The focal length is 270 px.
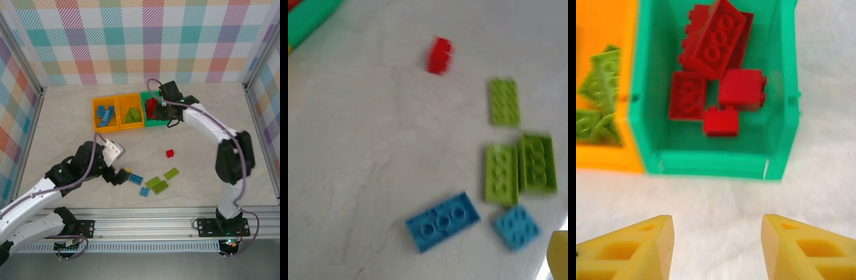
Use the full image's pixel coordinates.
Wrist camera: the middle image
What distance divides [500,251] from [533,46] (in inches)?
10.73

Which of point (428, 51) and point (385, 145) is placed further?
point (428, 51)

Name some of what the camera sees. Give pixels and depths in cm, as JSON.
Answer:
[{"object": "red brick", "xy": [438, 54], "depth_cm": 31.6}]

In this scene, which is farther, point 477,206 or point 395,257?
point 477,206

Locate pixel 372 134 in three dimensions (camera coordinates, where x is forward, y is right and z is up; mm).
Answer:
(299, -63, 6)

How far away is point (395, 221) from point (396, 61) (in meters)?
0.203

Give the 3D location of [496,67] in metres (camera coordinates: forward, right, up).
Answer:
(0.353, 0.088, 0.094)

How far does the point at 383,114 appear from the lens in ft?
1.024

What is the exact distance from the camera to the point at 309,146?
28.8 cm

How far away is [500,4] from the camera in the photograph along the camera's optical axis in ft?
1.335

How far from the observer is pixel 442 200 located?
0.272 metres

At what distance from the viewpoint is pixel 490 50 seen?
366mm

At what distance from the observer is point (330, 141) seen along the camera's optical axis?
293mm

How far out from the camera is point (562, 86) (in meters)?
0.345

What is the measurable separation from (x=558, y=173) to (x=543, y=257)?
0.090 m

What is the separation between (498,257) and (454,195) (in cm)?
6.9

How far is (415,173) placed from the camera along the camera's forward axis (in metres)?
0.283

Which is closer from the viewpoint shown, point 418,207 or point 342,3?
point 418,207
